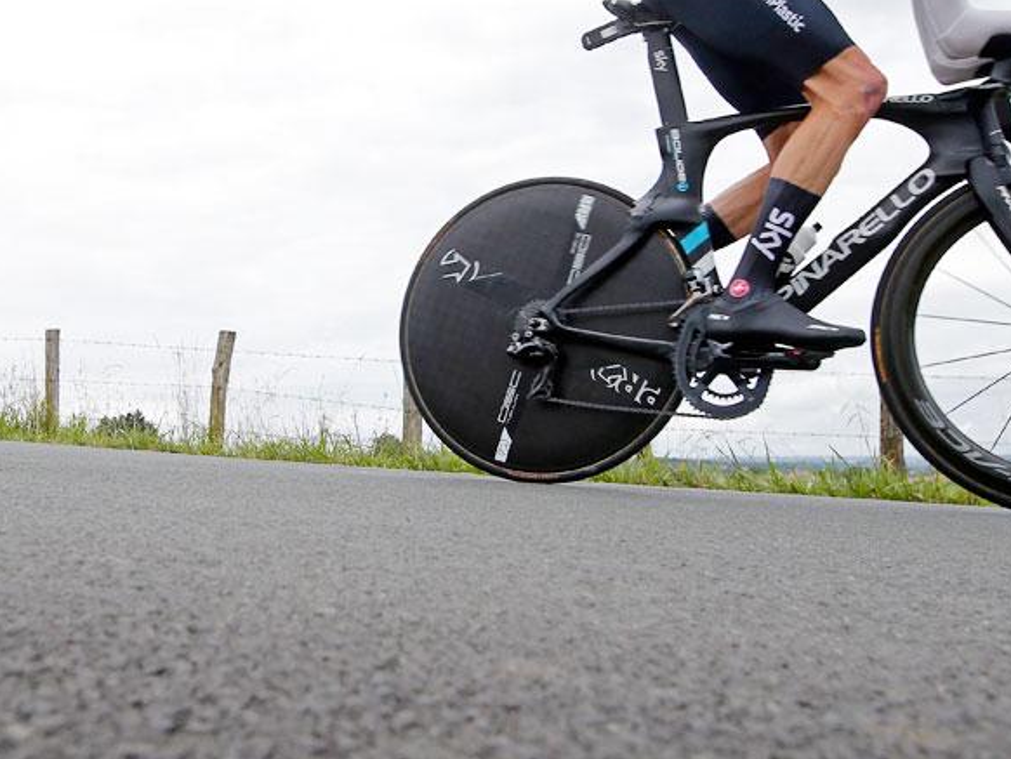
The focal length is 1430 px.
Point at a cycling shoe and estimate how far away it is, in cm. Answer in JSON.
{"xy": [775, 323], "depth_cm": 260.3}
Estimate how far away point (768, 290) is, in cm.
267.3
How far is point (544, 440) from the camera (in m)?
3.093
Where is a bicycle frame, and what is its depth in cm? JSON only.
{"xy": [874, 230], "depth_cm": 267.5}
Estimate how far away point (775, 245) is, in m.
2.658
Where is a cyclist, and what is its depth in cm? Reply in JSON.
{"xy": [806, 42], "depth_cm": 270.7}
